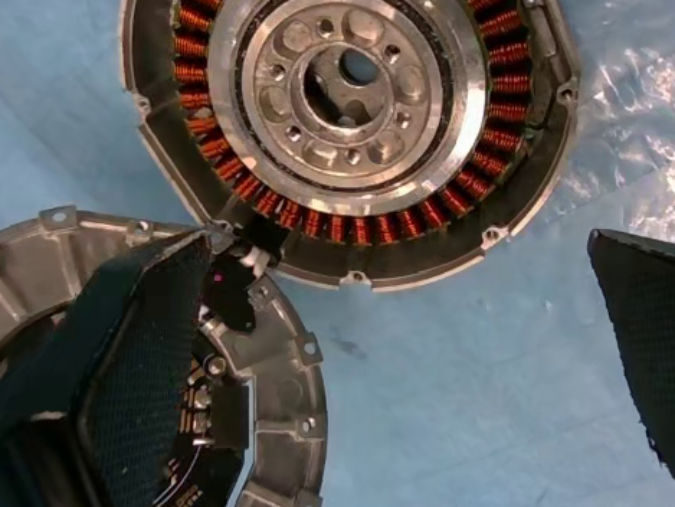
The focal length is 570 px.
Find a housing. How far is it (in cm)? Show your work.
Position in the image: (349, 71)
Edge pixels: (122, 71), (577, 75)
Size in the image = √((577 - 122)² + (75 - 71)²) = 455 px
Physical size ≈ 9.4 cm
Depth = focal length · physical size / size in the image = 570 · 9.4 / 455 = 11.8 cm
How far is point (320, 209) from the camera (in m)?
0.134
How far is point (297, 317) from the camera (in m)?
0.136
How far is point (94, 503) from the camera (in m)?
0.061
